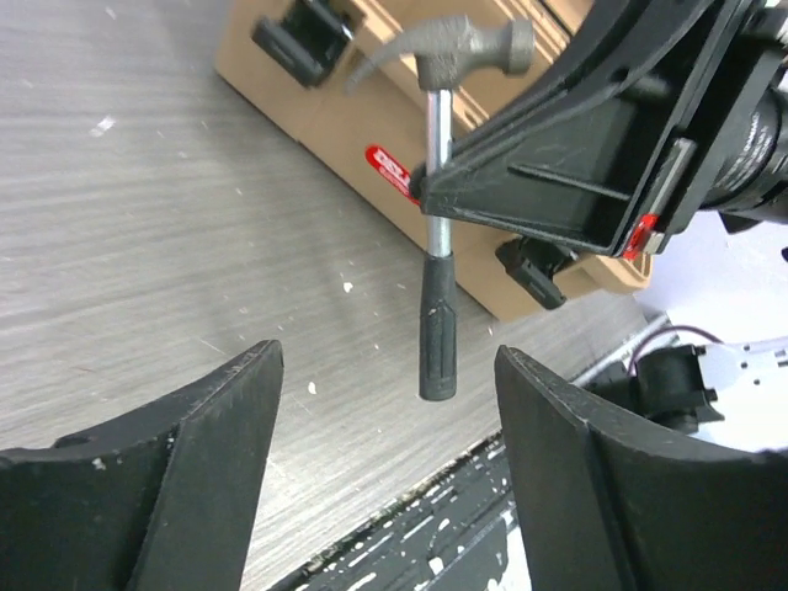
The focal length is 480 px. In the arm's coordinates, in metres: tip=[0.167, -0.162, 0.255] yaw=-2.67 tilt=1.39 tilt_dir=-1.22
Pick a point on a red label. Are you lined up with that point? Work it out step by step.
Red label: at (382, 160)
Where the gripper would land if lowered vertically: (191, 453)
Gap right in the image ≈ 0.104 m
Gap up in the image ≈ 0.263 m
Image right, in the arm's axes = (cos(yaw), sin(yaw)) = (cos(-2.67), sin(-2.67)) = (-0.891, -0.454)
Image up, in the arm's axes = (-sin(yaw), cos(yaw)) = (0.454, -0.891)
Move = gap right * image right + gap up * image up = 0.104 * (-0.891, -0.454) + 0.263 * (0.454, -0.891) = (0.027, -0.282) m
New position = tip + move = (0.167, -0.162) + (0.027, -0.282) = (0.194, -0.444) m
Length of the move = sqrt(0.027^2 + (-0.282)^2) = 0.283 m
Lined up (within 0.02 m)? 0.283 >= 0.02, so no
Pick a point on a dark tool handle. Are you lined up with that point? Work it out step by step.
Dark tool handle: at (438, 286)
Where the gripper would land if lowered vertically: (191, 453)
Gap right in the image ≈ 0.040 m
Gap up in the image ≈ 0.045 m
Image right, in the arm's axes = (cos(yaw), sin(yaw)) = (cos(-2.67), sin(-2.67)) = (-0.891, -0.454)
Image up, in the arm's axes = (-sin(yaw), cos(yaw)) = (0.454, -0.891)
Move = gap right * image right + gap up * image up = 0.040 * (-0.891, -0.454) + 0.045 * (0.454, -0.891) = (-0.015, -0.058) m
New position = tip + move = (0.167, -0.162) + (-0.015, -0.058) = (0.152, -0.220) m
Length of the move = sqrt((-0.015)^2 + (-0.058)^2) = 0.060 m
Lined up (within 0.02 m)? 0.060 >= 0.02, so no
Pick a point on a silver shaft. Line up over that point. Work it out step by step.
Silver shaft: at (438, 101)
Where the gripper would land if lowered vertically: (191, 453)
Gap right in the image ≈ 0.002 m
Gap up in the image ≈ 0.085 m
Image right, in the arm's axes = (cos(yaw), sin(yaw)) = (cos(-2.67), sin(-2.67)) = (-0.891, -0.454)
Image up, in the arm's axes = (-sin(yaw), cos(yaw)) = (0.454, -0.891)
Move = gap right * image right + gap up * image up = 0.002 * (-0.891, -0.454) + 0.085 * (0.454, -0.891) = (0.037, -0.077) m
New position = tip + move = (0.167, -0.162) + (0.037, -0.077) = (0.204, -0.239) m
Length of the move = sqrt(0.037^2 + (-0.077)^2) = 0.085 m
Already lined up (within 0.02 m)? 0.085 >= 0.02, so no
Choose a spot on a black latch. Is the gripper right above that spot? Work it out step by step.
Black latch: at (308, 42)
Where the gripper would land if lowered vertically: (191, 453)
Gap right in the image ≈ -0.004 m
Gap up in the image ≈ 0.269 m
Image right, in the arm's axes = (cos(yaw), sin(yaw)) = (cos(-2.67), sin(-2.67)) = (-0.891, -0.454)
Image up, in the arm's axes = (-sin(yaw), cos(yaw)) = (0.454, -0.891)
Move = gap right * image right + gap up * image up = -0.004 * (-0.891, -0.454) + 0.269 * (0.454, -0.891) = (0.126, -0.238) m
New position = tip + move = (0.167, -0.162) + (0.126, -0.238) = (0.293, -0.400) m
Length of the move = sqrt(0.126^2 + (-0.238)^2) = 0.269 m
Lined up (within 0.02 m)? 0.269 >= 0.02, so no
